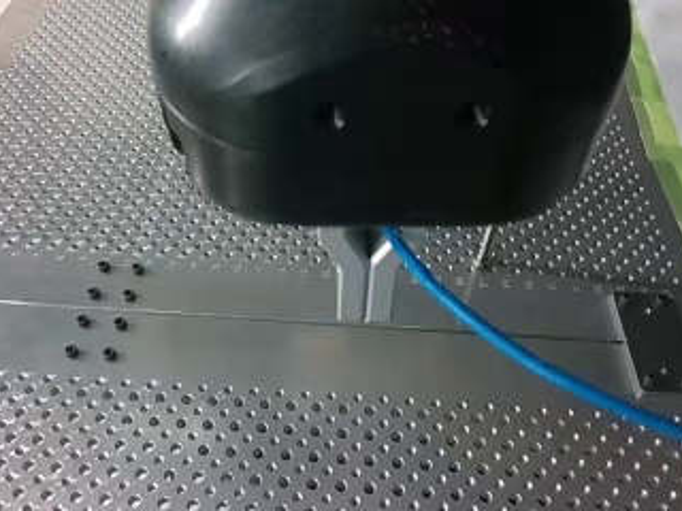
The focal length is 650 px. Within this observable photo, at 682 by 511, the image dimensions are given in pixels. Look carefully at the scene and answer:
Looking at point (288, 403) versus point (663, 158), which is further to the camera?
point (663, 158)

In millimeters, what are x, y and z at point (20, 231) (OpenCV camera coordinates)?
(-299, -23, 595)

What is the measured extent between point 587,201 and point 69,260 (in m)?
0.50

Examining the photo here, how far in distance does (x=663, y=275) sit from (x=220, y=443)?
1.360 feet

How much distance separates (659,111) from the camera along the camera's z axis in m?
0.76

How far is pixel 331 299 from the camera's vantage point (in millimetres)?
557

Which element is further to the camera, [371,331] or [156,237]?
[156,237]

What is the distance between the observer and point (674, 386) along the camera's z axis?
0.51 meters

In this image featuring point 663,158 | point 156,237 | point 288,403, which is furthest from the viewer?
point 663,158

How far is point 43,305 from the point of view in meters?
0.54

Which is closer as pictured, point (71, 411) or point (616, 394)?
point (71, 411)

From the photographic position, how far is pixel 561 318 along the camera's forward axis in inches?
21.86

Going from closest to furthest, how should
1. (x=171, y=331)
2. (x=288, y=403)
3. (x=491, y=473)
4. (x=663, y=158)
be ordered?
(x=491, y=473) → (x=288, y=403) → (x=171, y=331) → (x=663, y=158)

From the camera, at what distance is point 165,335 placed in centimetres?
52.4

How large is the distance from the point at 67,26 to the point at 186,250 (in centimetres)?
43.7

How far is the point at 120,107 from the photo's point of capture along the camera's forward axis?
0.73 metres

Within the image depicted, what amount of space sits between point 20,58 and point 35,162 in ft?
0.68

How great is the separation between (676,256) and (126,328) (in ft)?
1.62

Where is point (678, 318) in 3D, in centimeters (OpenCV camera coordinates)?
(28.4, 5.3, 55.8)

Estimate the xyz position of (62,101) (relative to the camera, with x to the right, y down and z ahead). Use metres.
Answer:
(-0.315, -0.175, 0.731)

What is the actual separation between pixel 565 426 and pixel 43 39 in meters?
0.75

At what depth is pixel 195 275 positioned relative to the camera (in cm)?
56.8

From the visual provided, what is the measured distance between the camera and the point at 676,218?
0.65m
